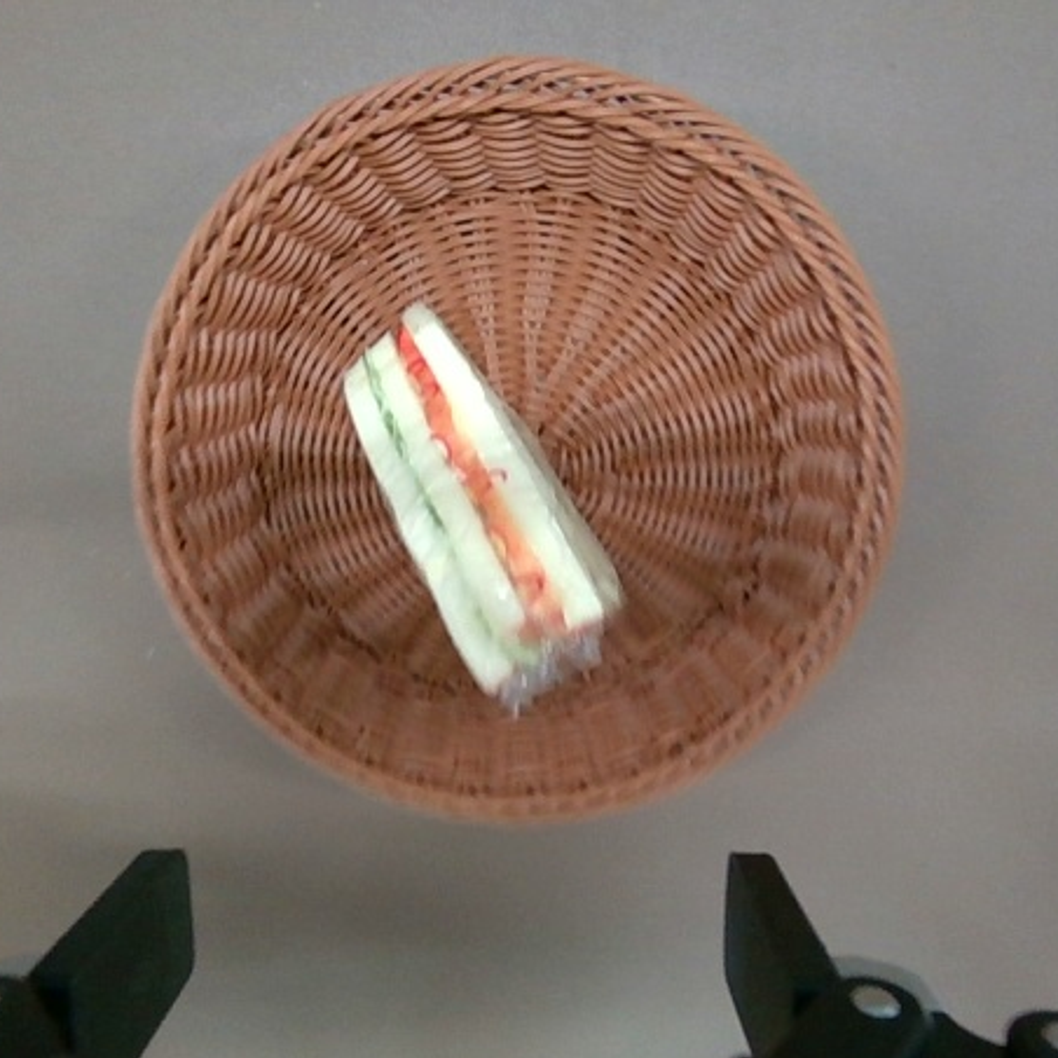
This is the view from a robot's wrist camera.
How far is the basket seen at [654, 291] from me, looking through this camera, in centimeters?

I'd estimate 36.5 centimeters.

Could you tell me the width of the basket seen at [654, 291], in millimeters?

Best guess: 288 millimeters.

